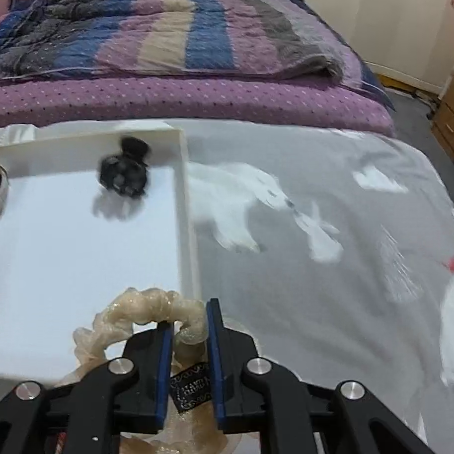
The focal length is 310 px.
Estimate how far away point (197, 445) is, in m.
0.09
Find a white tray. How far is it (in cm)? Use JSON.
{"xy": [187, 199], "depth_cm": 25.4}
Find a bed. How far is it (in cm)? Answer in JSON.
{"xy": [136, 66], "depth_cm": 90.8}
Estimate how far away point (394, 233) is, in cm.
27.1
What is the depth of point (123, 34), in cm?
104.6
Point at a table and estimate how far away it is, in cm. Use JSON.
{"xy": [360, 278], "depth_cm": 24.3}
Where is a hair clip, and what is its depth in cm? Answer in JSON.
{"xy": [122, 175], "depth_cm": 27.3}
